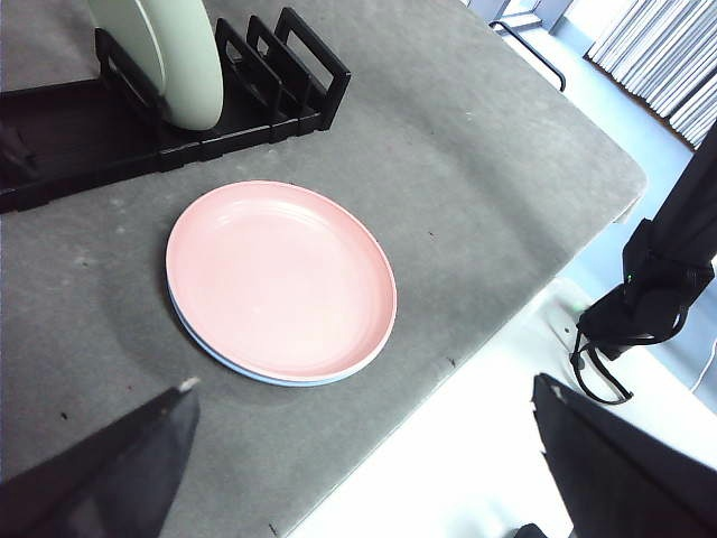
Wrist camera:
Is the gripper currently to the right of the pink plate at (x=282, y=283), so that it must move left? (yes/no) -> yes
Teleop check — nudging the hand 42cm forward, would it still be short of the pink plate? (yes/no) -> no
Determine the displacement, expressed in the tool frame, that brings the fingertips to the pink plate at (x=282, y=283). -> left by 7.7cm; down by 10.2cm; forward by 32.2cm
